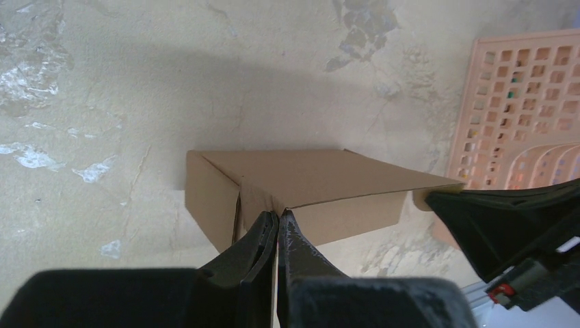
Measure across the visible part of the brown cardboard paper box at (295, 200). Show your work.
Actual span ≈ 21.0 cm
Edges: (185, 201), (422, 199)
Span in the image = √((422 - 185)² + (201 - 199)²) = 237 px
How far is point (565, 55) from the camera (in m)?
0.348
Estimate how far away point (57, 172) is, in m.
0.215
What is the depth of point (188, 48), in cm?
23.9
